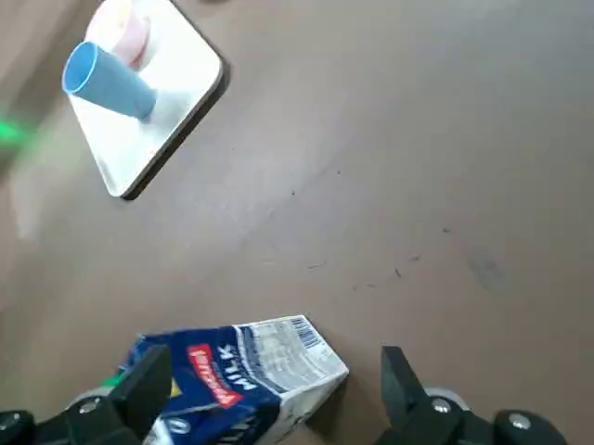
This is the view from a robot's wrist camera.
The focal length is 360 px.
up or down, end-effector frame, gripper line to the carton seen at (241, 371), how far
Round it.
down: 2 in
Is the carton seen at (241, 371) right of the gripper or left of it?
left
How far in the gripper's pointing direction does the carton seen at (241, 371) lie beyond the fingertips? Round it.
approximately 3 in
